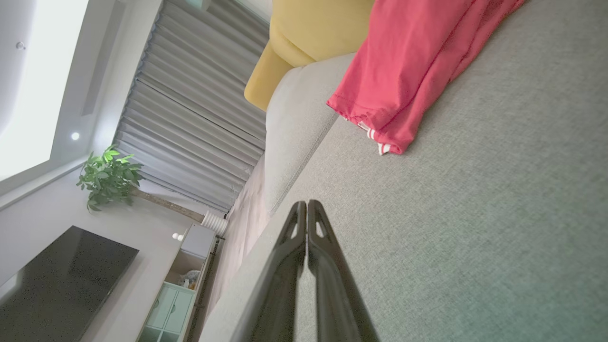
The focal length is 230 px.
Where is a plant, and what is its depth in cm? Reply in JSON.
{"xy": [109, 176], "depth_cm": 279.8}
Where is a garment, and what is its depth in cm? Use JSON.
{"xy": [409, 62], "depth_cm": 20.4}
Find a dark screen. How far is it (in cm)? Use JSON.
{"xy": [57, 280], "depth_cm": 188.7}
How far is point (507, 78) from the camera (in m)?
0.16
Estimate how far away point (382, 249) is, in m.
0.18
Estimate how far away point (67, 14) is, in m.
1.92
